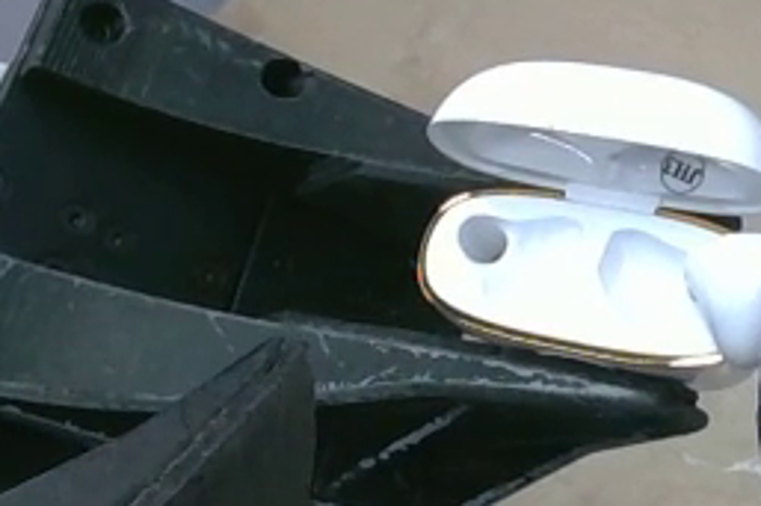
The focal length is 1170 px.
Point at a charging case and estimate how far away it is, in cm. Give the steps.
Location: (561, 261)
Endpoints: (574, 354), (622, 68)
Size in the image = √((622 - 574)² + (354 - 68)²) = 290 px
Physical size ≈ 4.2 cm
Depth = focal length · physical size / size in the image = 1170 · 4.2 / 290 = 16.9 cm
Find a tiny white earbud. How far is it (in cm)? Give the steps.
Location: (744, 276)
Endpoints: (741, 235), (741, 365)
Size in the image = 365 - 235 = 130 px
Physical size ≈ 1.8 cm
Depth = focal length · physical size / size in the image = 1170 · 1.8 / 130 = 16.2 cm
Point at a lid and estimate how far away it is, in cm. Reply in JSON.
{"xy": [599, 131], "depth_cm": 16.3}
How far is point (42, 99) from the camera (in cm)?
20.0
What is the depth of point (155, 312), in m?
0.18
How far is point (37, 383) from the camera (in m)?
0.18
